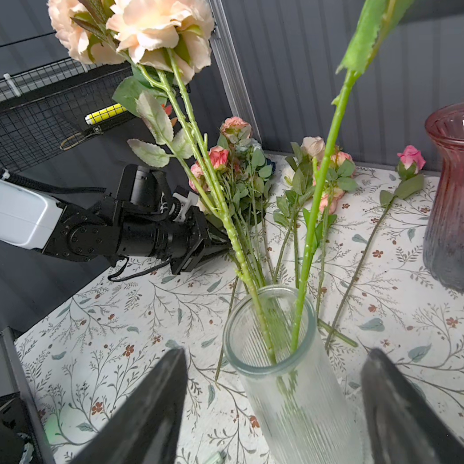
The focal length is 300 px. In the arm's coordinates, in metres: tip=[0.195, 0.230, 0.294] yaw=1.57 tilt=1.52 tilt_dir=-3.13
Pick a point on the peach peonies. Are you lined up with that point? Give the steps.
Peach peonies: at (141, 18)
Going straight down, the gripper lands: below the image
Error right in the image ≈ -0.069 m
Error up in the image ≈ 0.193 m
Image right, in the arm's axes = (cos(yaw), sin(yaw)) = (cos(1.57), sin(1.57)) = (0.001, 1.000)
Image up, in the arm's axes = (-sin(yaw), cos(yaw)) = (-1.000, 0.001)
Move = error right × image right + error up × image up = -0.069 × (0.001, 1.000) + 0.193 × (-1.000, 0.001) = (-0.193, -0.069) m
Target = tip + move = (0.195, 0.230) + (-0.193, -0.069) = (0.002, 0.161) m
Length of the move = √((-0.193)² + (-0.069)²) = 0.205 m
Lined up (within 0.02 m)? 0.205 ≥ 0.02, so no
